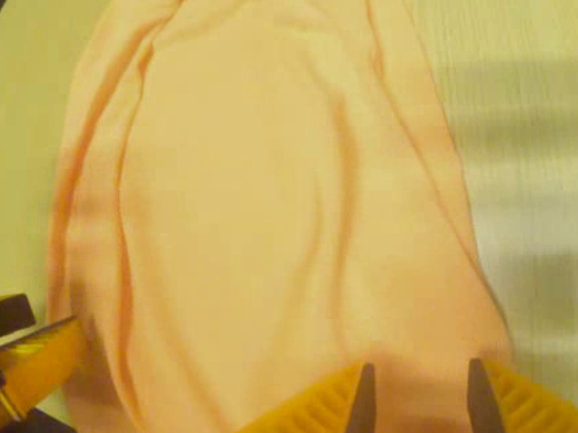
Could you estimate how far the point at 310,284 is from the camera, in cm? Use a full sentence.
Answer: Relative to the camera, the point at 310,284 sits at a depth of 18.4cm.
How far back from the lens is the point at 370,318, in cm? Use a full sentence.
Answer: The point at 370,318 sits 16.8cm from the camera.
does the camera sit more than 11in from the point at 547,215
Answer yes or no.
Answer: No.
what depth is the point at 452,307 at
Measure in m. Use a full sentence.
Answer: From the lens, the point at 452,307 is about 0.154m away.
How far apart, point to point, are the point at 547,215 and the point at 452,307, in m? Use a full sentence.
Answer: The real-world distance between the point at 547,215 and the point at 452,307 is approximately 0.056m.
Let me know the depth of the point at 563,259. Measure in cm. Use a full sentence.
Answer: From the viewpoint of this photo, the point at 563,259 is 13.7cm away.
